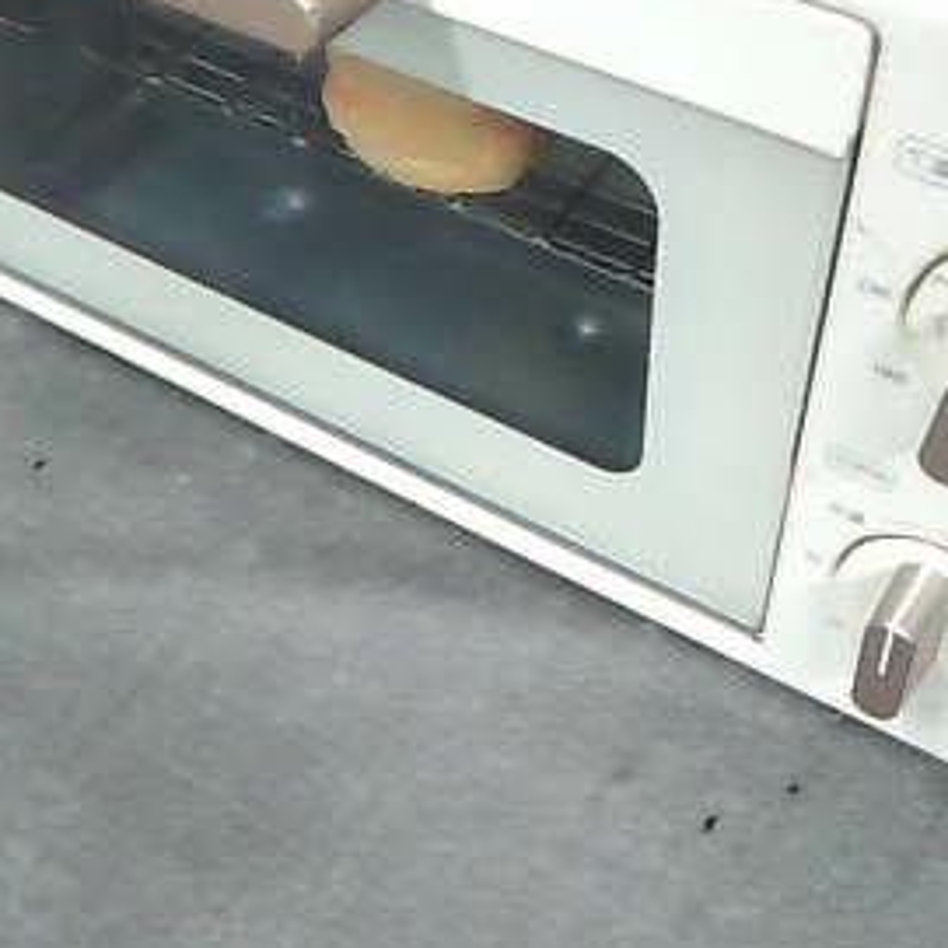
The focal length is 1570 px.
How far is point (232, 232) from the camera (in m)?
0.45
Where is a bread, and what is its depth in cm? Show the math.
Location: (442, 145)
Opposite edges: (324, 96), (519, 174)
Size in pixels = √((519 − 324)² + (174 − 96)²) = 210 px
Physical size ≈ 4.5 cm
Distance from the camera = focal length × physical size / size in pixels = 1570 × 4.5 / 210 = 33.6 cm
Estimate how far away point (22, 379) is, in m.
0.47
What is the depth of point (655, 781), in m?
0.39
